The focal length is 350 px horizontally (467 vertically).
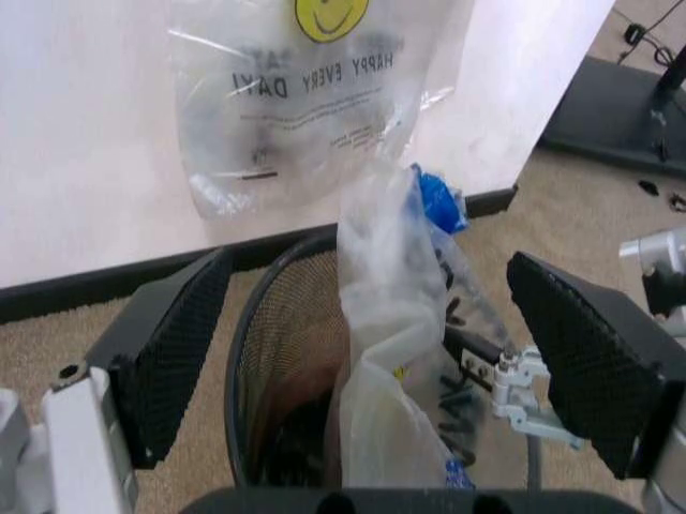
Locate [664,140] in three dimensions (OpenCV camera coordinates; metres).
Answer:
(0.940, -0.258, 1.011)

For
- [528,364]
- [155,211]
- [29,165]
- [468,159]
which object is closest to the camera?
[528,364]

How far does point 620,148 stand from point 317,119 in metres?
0.977

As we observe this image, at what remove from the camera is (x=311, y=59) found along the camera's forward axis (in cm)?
34.6

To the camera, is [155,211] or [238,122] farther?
[155,211]

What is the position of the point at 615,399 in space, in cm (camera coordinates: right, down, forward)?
(6.1, 2.4, 7.7)

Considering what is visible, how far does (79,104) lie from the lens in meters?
0.354

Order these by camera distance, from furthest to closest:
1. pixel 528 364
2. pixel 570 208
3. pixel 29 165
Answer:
pixel 570 208 > pixel 29 165 > pixel 528 364

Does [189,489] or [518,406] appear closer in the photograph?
[518,406]

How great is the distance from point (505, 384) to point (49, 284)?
0.558m

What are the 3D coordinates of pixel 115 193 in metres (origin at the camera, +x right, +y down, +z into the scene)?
(-0.281, -0.061, 0.427)

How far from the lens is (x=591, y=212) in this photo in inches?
34.83

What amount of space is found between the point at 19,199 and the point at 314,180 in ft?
1.093

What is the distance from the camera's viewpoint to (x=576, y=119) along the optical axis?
976 millimetres

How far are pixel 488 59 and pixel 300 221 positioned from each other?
0.348 metres

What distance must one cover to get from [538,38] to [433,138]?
0.632 ft

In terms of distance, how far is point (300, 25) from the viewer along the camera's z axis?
1.054 ft

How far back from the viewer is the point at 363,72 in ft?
1.333

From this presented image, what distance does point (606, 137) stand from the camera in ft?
3.153

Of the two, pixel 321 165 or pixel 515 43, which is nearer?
pixel 321 165

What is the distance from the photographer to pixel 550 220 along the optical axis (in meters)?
0.840

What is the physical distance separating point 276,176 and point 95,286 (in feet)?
1.032

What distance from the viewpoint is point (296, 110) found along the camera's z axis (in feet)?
1.183
